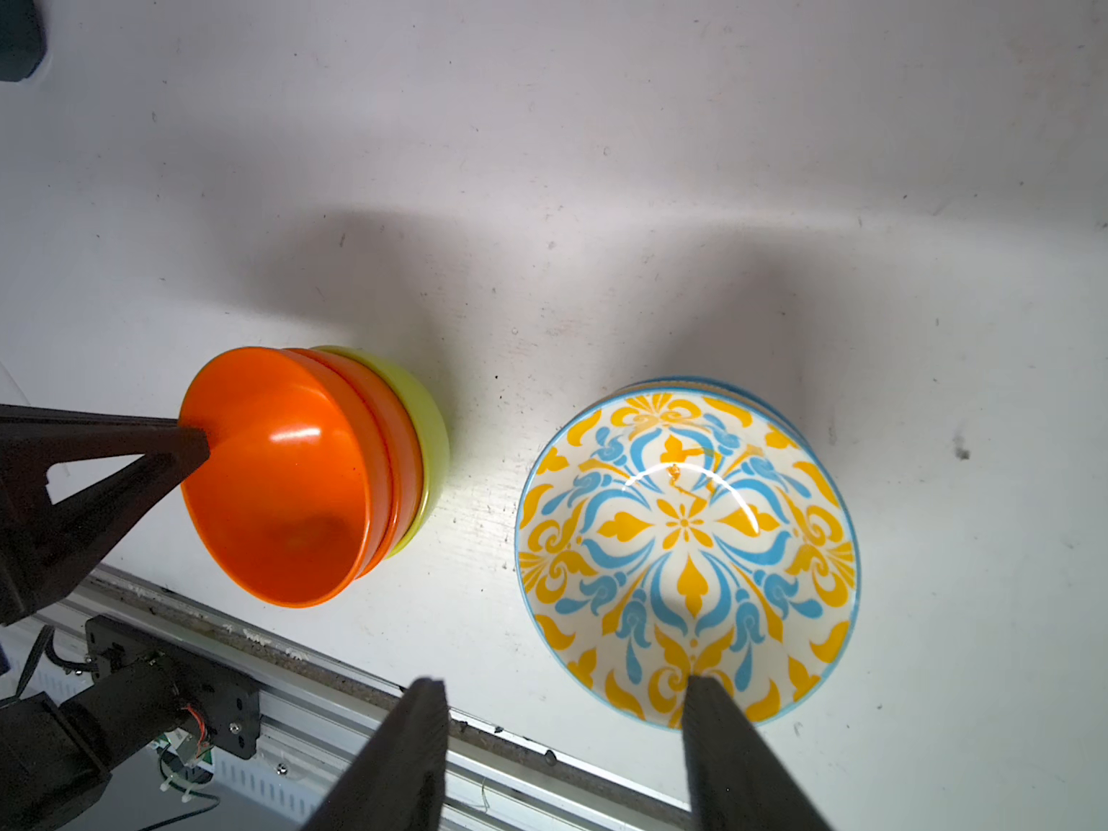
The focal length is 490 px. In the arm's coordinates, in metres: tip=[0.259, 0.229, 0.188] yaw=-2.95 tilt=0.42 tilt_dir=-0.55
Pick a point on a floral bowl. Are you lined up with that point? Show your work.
Floral bowl: at (685, 547)
Where the gripper would land: (656, 496)
Offset right in the picture ≈ 0.014 m
Offset up in the picture ≈ -0.021 m
Picture right, in the arm's axes = (cos(yaw), sin(yaw)) = (cos(-2.95), sin(-2.95)) = (-0.982, -0.190)
Picture up, in the arm's axes = (-sin(yaw), cos(yaw)) = (0.190, -0.982)
Move = offset right × picture right + offset up × picture up = 0.014 × (-0.982, -0.190) + (-0.021) × (0.190, -0.982) = (-0.018, 0.018) m
Goal = tip + move = (0.259, 0.229) + (-0.018, 0.018) = (0.241, 0.247) m
Distance to move = √((-0.018)² + 0.018²) = 0.025 m
Lined up (within 0.02 m)? 0.025 ≥ 0.02, so no
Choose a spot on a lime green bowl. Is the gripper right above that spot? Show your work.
Lime green bowl: at (429, 419)
Where the gripper would land: (656, 496)
Offset right in the picture ≈ -0.127 m
Offset up in the picture ≈ 0.023 m
Picture right, in the arm's axes = (cos(yaw), sin(yaw)) = (cos(-2.95), sin(-2.95)) = (-0.982, -0.190)
Picture up, in the arm's axes = (-sin(yaw), cos(yaw)) = (0.190, -0.982)
Move = offset right × picture right + offset up × picture up = -0.127 × (-0.982, -0.190) + 0.023 × (0.190, -0.982) = (0.129, 0.002) m
Goal = tip + move = (0.259, 0.229) + (0.129, 0.002) = (0.388, 0.231) m
Distance to move = √(0.129² + 0.002²) = 0.129 m
Lined up (within 0.02 m)? 0.129 ≥ 0.02, so no
